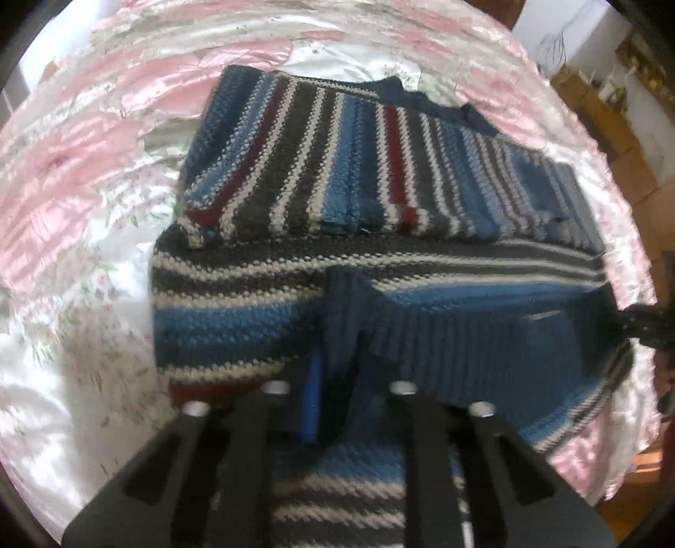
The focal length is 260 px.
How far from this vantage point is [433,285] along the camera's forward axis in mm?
161

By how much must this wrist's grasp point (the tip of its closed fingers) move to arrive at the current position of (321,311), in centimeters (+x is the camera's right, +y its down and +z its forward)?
(-0.9, -1.7, 0.2)

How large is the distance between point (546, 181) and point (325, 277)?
35.4cm

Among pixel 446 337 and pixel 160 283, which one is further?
pixel 446 337

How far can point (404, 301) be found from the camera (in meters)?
0.15

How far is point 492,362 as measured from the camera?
0.489 feet

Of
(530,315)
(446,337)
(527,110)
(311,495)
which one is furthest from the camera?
(527,110)

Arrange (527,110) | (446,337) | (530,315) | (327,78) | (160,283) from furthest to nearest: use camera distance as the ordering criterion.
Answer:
(527,110)
(327,78)
(530,315)
(446,337)
(160,283)

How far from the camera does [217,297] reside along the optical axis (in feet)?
0.39

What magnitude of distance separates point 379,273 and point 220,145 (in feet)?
0.45

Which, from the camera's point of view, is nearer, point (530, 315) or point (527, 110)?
point (530, 315)

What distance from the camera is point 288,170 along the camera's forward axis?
0.16 meters

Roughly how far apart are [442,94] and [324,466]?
0.41 m

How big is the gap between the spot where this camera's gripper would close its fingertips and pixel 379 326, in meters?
0.02

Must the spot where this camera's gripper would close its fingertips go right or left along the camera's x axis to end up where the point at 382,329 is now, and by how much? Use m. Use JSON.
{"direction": "right", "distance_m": 0.024}

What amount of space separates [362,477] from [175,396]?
9.9cm

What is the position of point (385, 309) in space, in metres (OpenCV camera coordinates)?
(0.026, 0.018, 0.144)

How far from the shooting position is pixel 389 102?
9.09 inches

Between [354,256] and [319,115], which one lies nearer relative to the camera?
[354,256]

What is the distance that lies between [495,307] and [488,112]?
335 millimetres

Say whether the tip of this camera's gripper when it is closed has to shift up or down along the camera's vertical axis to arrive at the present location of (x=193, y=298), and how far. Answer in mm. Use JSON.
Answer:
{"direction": "up", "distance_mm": 24}

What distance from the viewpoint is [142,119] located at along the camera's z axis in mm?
148

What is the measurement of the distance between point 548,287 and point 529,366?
98 millimetres

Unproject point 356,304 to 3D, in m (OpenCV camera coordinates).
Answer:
(0.009, 0.014, 0.133)

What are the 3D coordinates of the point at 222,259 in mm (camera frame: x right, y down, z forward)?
(-62, -9, 128)

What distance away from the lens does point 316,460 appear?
0.10 meters

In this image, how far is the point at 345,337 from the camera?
121 millimetres
